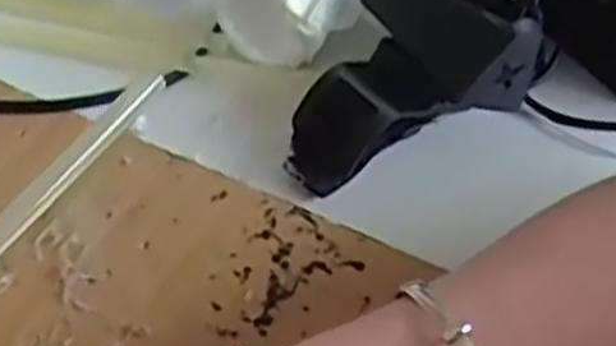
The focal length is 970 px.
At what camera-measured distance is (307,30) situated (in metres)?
0.388

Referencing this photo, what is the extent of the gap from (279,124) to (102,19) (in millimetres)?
111

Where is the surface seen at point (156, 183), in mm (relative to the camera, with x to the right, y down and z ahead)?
(-57, 4, 365)

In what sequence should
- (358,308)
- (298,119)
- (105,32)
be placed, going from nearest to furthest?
(358,308), (298,119), (105,32)

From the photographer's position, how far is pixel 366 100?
14.35 inches

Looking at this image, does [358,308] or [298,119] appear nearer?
[358,308]

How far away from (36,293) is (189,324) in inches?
2.19

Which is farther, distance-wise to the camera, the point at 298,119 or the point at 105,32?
the point at 105,32

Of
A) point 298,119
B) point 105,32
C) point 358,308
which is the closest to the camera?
point 358,308

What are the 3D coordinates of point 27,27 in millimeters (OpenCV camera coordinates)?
(-125, -65, 436)

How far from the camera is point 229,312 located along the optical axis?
32.6 cm

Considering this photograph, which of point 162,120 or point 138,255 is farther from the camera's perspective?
point 162,120

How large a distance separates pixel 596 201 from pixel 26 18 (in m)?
0.272

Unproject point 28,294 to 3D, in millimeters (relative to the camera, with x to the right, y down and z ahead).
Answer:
(-96, 42, 334)

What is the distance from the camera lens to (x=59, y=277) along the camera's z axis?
0.336 m

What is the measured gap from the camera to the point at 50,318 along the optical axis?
0.326m

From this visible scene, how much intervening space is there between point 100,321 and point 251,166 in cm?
8.4

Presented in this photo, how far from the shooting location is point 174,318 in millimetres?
325

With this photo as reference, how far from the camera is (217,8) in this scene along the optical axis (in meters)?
0.420

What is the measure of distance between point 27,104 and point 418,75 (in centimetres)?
15.8

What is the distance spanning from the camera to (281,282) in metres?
0.334

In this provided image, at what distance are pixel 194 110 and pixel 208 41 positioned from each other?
38mm

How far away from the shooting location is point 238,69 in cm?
40.5
